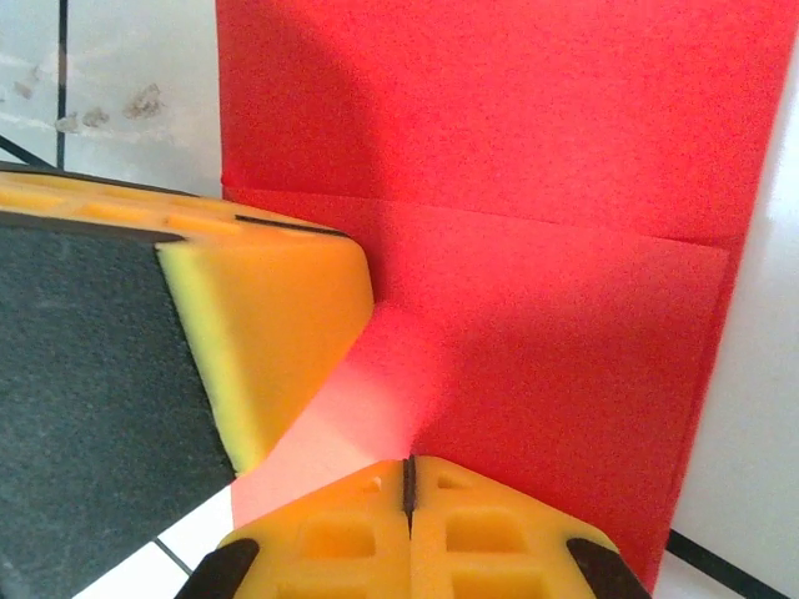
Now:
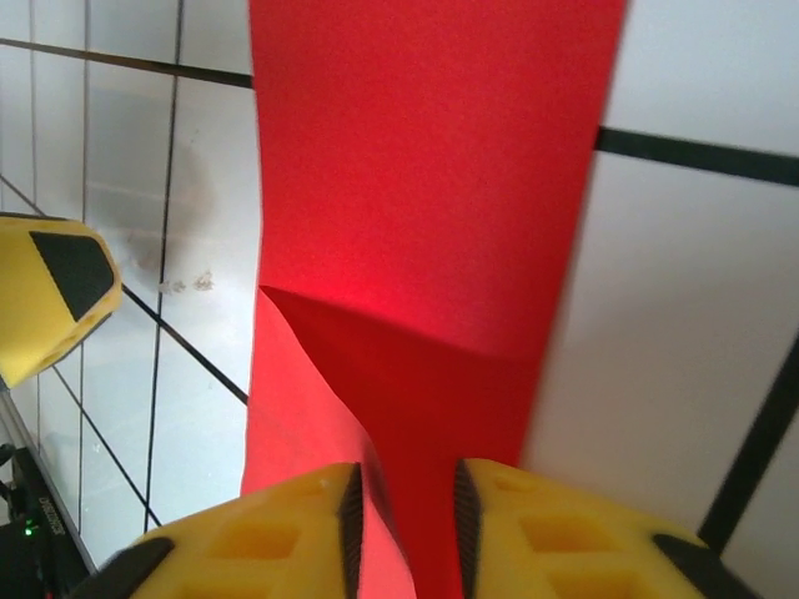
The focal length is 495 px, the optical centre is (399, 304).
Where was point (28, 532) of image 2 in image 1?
out of view
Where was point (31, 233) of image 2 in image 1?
out of view
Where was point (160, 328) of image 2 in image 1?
hidden
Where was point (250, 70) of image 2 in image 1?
out of view
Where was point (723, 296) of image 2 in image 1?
out of view
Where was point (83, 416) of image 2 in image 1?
out of view
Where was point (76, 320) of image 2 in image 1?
out of view
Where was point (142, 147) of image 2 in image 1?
out of view
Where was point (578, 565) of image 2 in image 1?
on the gripper
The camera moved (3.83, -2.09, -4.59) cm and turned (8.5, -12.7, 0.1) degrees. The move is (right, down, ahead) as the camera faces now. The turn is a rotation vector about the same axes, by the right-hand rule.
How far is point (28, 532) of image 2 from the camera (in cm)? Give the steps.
Same point in image 1: out of view, so can't triangulate
Depth ~ 35.1 cm
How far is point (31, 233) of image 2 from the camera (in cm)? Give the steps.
Same point in image 1: out of view, so can't triangulate
Depth ~ 14.3 cm
